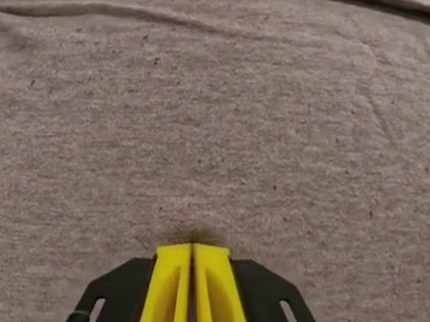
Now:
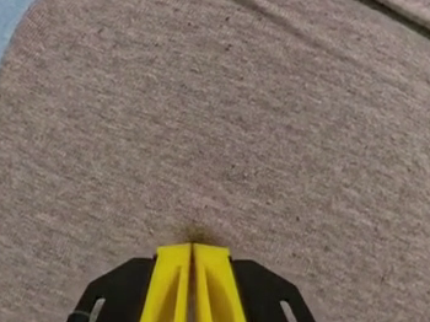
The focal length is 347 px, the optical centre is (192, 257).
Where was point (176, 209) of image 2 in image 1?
[161, 217]
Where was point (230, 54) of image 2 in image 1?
[160, 66]
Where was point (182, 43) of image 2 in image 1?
[113, 70]
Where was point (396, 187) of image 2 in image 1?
[347, 130]
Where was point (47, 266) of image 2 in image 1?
[54, 315]
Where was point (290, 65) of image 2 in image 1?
[216, 59]
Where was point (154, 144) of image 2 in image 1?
[118, 166]
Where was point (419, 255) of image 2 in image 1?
[393, 181]
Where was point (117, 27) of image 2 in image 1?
[47, 74]
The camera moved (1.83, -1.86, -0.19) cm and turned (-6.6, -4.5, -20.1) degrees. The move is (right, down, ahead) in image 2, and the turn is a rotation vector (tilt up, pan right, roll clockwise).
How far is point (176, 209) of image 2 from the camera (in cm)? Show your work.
Match in image 1: (161, 217)
Lens distortion: small
With the camera's turn undone = (161, 217) rotated by (6.6, 4.5, 20.1) degrees = (210, 173)
Shift in y = 173 - 209 = -36 px
Pixels from centre = 173 - 257 = -84 px
Depth = (focal length * move down - pixels from centre * move ahead) / shift = (347 * (-1.86) - (-84) * (-0.19)) / (-36) = (-645.42 - 15.96) / (-36) = -661.38 / (-36) = 18.4 cm
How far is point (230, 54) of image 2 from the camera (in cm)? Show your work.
Match in image 1: (160, 66)
Lens distortion: too large to triangulate
Estimated depth: about 18.7 cm
